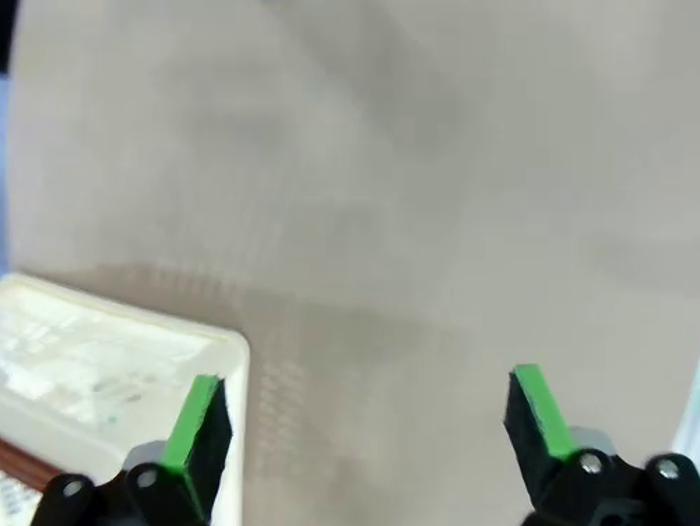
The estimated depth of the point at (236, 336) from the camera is 14.4 in.
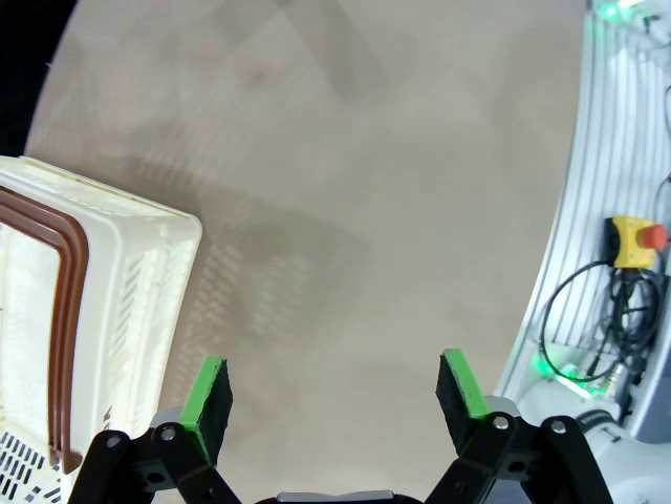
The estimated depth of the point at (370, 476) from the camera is 15.4 in.
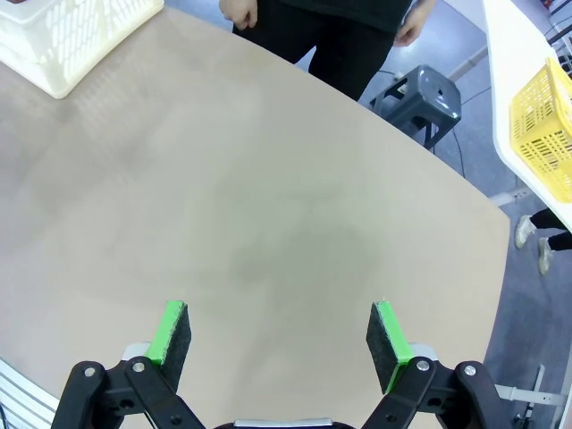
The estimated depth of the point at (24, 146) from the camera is 13.3 in.
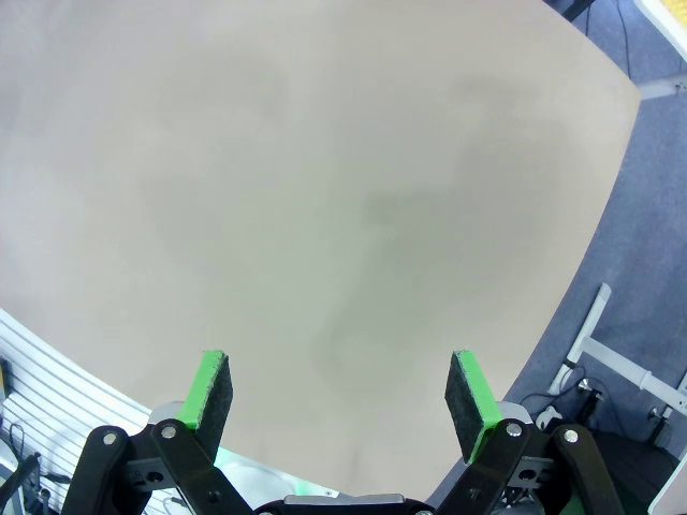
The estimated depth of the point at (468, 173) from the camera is 13.8 in.
